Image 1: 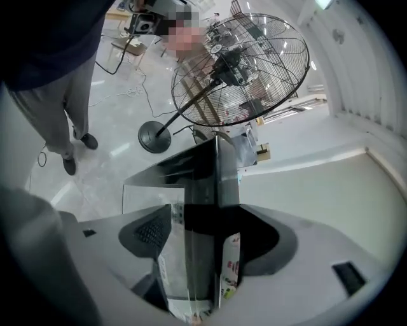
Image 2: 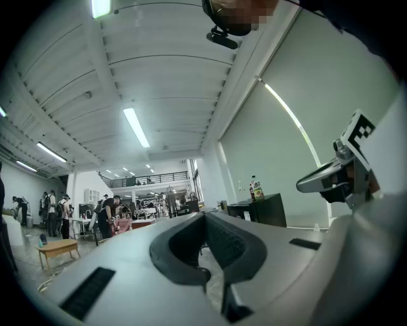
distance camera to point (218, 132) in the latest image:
2.41 meters
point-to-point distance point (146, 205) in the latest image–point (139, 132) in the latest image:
3.77 meters
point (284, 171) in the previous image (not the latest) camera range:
1.18 meters
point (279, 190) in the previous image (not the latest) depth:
1.02 meters
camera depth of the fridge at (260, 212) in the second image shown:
0.63 meters
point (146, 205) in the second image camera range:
4.04 meters
